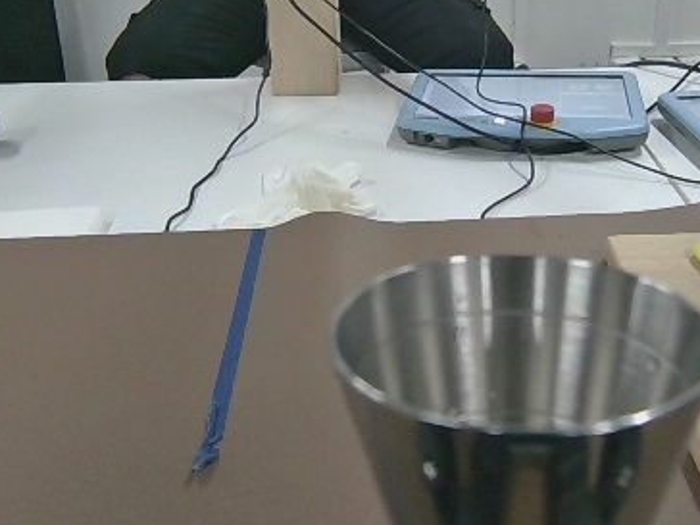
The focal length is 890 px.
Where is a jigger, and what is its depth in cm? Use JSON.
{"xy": [525, 391], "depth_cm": 14.4}
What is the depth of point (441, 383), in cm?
14.0
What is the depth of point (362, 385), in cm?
11.1
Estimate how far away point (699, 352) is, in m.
0.123
